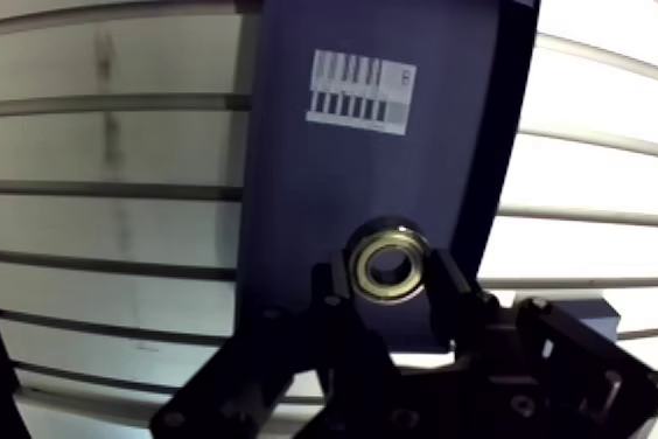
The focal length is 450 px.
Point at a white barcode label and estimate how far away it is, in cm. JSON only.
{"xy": [361, 91], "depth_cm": 21.2}
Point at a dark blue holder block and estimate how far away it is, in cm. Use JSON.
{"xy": [378, 152], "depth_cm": 22.4}
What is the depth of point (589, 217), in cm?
25.1
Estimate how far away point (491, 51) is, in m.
0.203
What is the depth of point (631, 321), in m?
0.282
